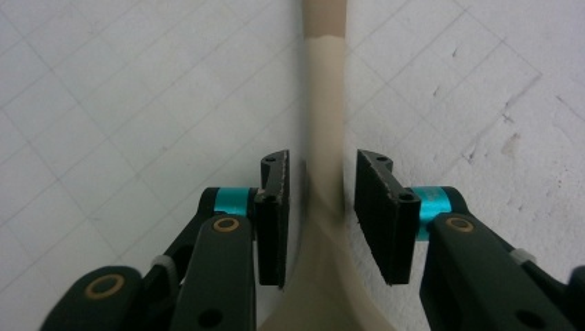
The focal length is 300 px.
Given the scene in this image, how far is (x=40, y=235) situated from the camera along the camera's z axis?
11.0cm

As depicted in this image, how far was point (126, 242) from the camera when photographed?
4.29 inches

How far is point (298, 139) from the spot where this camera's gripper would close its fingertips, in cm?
1.7

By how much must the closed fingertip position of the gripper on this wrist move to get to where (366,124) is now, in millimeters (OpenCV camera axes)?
(20, -22, 4)

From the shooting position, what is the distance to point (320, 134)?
107 mm

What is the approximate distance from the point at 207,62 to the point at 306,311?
0.325 feet

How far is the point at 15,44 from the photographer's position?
124 millimetres

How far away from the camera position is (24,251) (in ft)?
0.357

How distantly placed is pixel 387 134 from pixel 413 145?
0.011 m

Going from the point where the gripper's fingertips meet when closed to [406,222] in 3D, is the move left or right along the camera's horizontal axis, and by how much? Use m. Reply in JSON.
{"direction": "right", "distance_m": 0.017}

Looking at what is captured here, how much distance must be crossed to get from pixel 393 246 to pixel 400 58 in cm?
8.3

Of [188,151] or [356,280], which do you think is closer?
[356,280]

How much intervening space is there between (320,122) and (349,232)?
4.2 centimetres

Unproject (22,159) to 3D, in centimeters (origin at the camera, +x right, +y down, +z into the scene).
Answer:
(-10.4, -0.2, 11.5)

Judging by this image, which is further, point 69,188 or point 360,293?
point 69,188

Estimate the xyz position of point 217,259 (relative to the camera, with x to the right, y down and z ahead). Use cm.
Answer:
(-1.4, 1.8, 5.8)

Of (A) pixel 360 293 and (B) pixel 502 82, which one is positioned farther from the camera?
(B) pixel 502 82

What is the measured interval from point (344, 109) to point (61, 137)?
0.365 feet

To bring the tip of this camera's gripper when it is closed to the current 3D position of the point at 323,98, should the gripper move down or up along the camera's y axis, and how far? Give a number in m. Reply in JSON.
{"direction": "up", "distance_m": 0.032}

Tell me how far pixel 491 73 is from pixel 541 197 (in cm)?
5.1

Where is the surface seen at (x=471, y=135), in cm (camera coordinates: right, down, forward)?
(6.9, -1.1, 11.5)

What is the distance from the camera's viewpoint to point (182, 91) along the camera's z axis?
11.9 centimetres

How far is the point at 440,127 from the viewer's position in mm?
116

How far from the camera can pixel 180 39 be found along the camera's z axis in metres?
0.123

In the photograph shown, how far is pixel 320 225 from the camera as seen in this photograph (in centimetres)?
9.4
